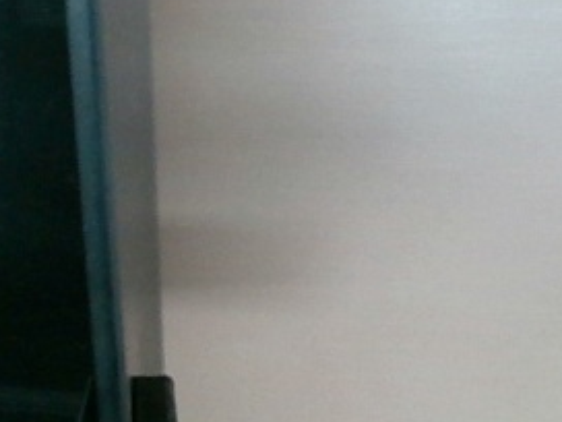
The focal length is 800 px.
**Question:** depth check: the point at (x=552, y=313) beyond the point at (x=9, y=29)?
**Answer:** yes

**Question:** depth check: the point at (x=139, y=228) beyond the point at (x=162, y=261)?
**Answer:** no

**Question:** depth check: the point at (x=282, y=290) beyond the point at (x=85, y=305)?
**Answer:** yes

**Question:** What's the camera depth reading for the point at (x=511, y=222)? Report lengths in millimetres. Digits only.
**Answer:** 273

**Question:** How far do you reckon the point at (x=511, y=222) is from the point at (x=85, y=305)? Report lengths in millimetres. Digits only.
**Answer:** 142

